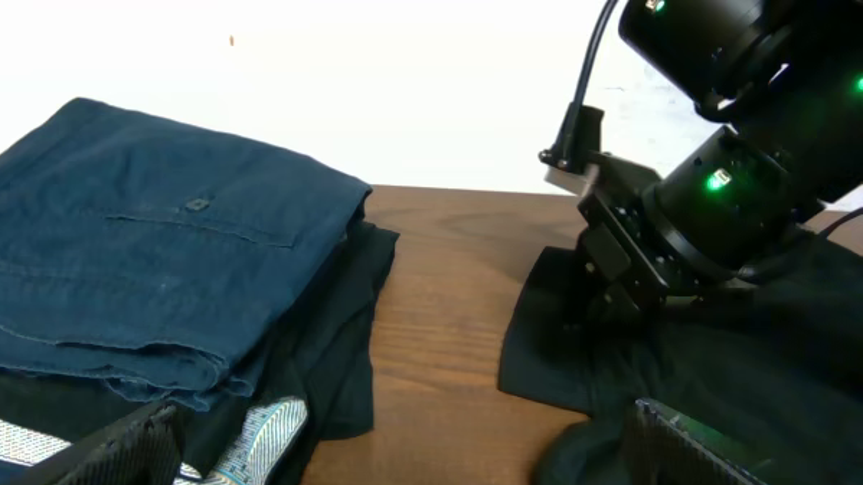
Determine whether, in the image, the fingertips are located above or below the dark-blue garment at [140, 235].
below

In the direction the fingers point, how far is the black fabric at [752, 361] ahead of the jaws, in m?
0.21

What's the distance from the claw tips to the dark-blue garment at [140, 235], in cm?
24

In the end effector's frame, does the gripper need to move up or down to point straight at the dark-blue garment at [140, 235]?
down

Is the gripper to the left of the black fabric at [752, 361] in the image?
yes

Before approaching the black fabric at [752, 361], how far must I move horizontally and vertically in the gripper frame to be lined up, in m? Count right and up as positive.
[0.26, -0.15]

